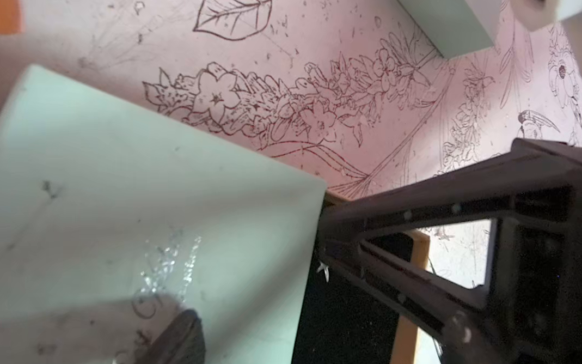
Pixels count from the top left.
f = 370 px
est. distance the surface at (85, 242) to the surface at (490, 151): 28.4 centimetres.
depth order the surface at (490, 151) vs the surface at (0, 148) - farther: The surface at (490, 151).
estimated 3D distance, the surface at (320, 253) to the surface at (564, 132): 40.2 centimetres.
